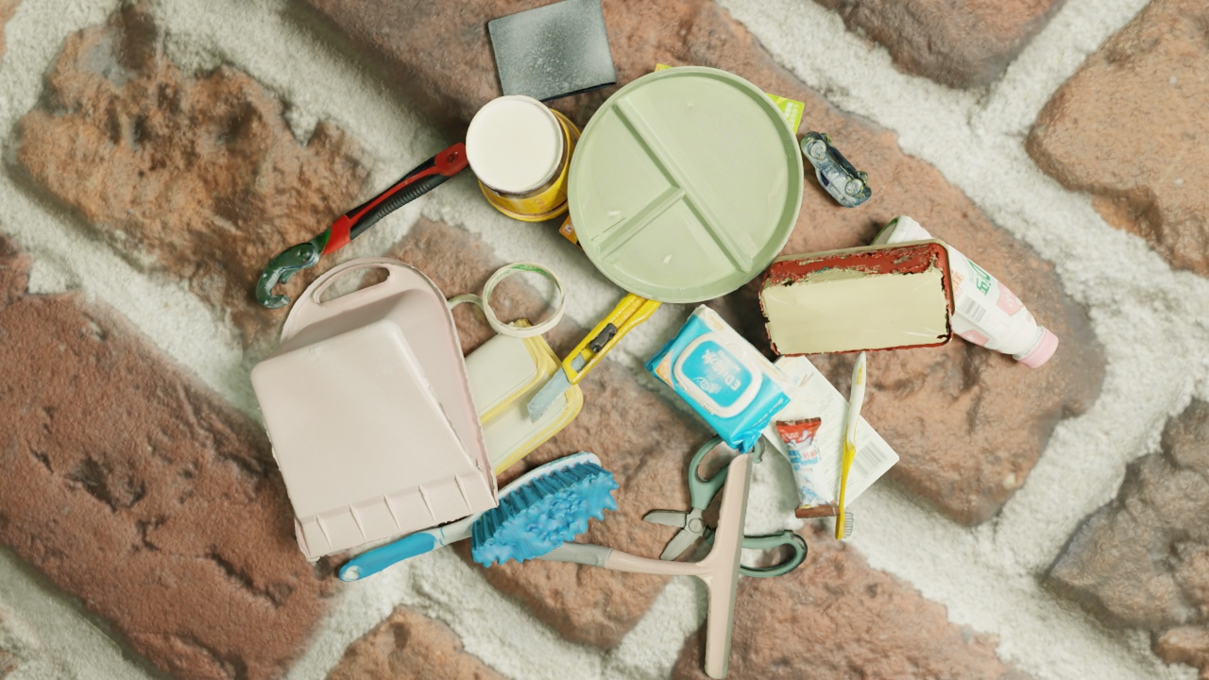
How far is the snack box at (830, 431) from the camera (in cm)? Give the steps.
Edge pixels: (774, 361), (882, 476)
Actual span parallel to the image plane ~ 16.0 cm
Apparent span = sqrt((882 - 774)**2 + (476 - 361)**2) = 158 px
Focal length ~ 870 px
Depth = focal length * actual span / apparent span = 870 * 16.0 / 158 = 88.1 cm
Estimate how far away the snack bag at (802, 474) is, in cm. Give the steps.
Edge pixels: (796, 420), (816, 517)
Actual span parallel to the image plane ~ 9.9 cm
Apparent span = sqrt((816 - 796)**2 + (517 - 420)**2) = 99 px
Depth = focal length * actual span / apparent span = 870 * 9.9 / 99 = 87.0 cm
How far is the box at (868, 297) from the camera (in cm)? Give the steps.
Edge pixels: (759, 302), (952, 289)
Actual span parallel to the image plane ~ 18.2 cm
Apparent span = sqrt((952 - 759)**2 + (302 - 289)**2) = 193 px
Depth = focal length * actual span / apparent span = 870 * 18.2 / 193 = 82.0 cm
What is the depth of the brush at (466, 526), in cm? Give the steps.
Edge pixels: (339, 570), (613, 498)
Actual span parallel to the image plane ~ 29.1 cm
Apparent span = sqrt((613 - 339)**2 + (570 - 498)**2) = 283 px
Depth = focal length * actual span / apparent span = 870 * 29.1 / 283 = 89.5 cm
